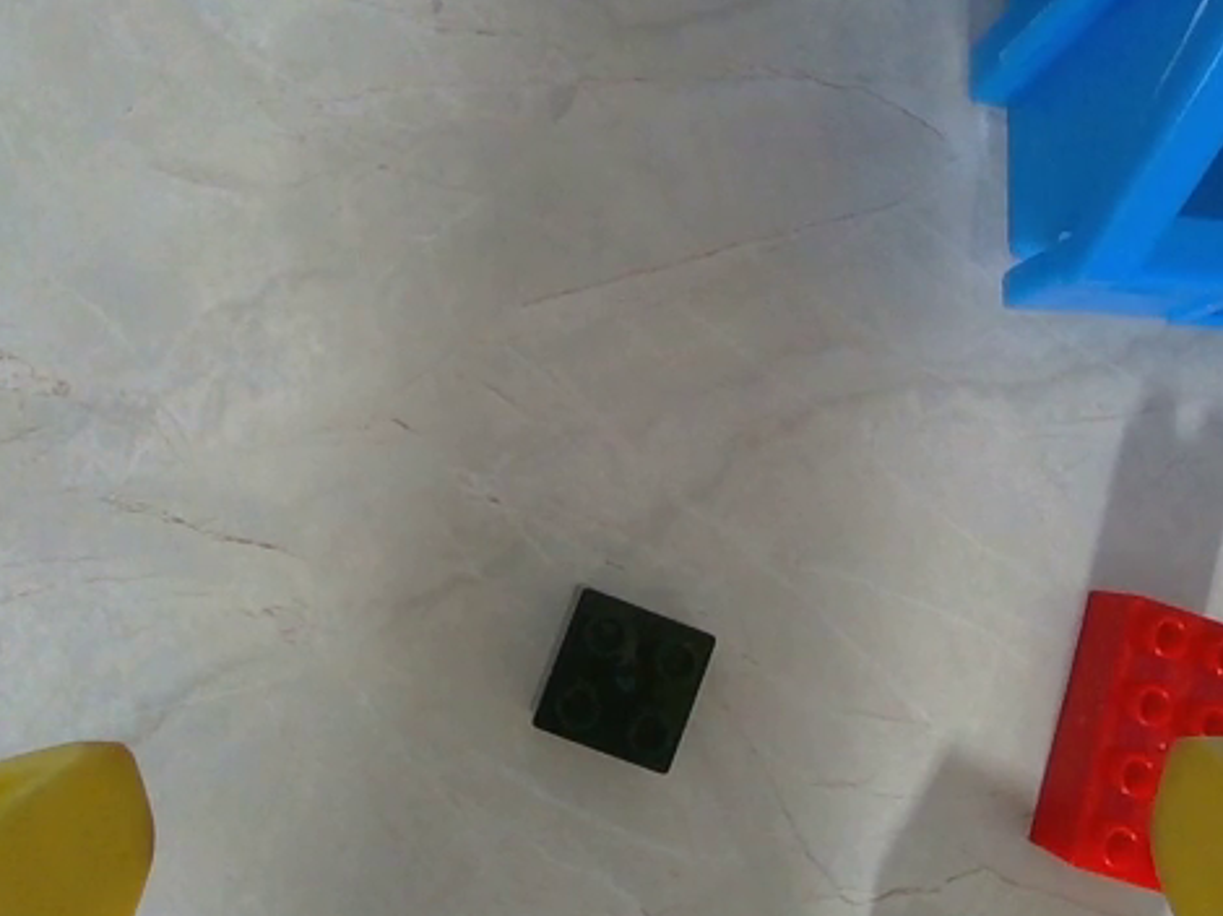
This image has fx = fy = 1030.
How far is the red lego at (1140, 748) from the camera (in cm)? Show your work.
Real size ≈ 6.1 cm
Endpoints: (1108, 875), (1175, 610)
Size in pixels = √((1175 - 1108)² + (875 - 610)²) = 273 px
Distance = focal length × real size / size in pixels = 1030 × 6.1 / 273 = 23.0 cm
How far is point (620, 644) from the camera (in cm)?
21.9
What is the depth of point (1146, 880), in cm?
22.8
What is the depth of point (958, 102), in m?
0.27
